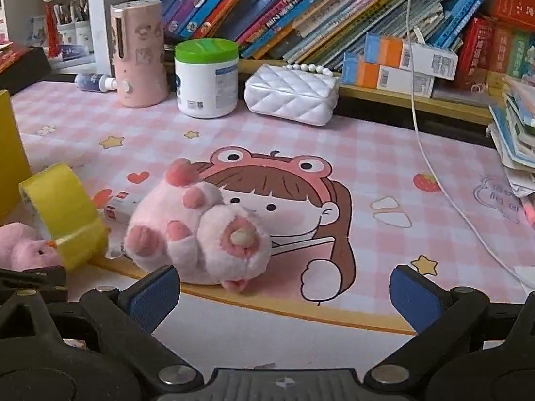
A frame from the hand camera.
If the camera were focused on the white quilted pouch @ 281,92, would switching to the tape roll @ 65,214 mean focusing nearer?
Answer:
Yes
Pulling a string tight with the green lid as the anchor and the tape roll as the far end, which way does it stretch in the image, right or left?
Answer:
Left
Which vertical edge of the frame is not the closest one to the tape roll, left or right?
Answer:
Right
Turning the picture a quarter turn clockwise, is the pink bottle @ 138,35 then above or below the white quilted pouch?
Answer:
Above
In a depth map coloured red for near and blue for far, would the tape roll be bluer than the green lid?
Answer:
No
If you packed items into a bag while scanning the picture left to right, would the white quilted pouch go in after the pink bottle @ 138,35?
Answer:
Yes
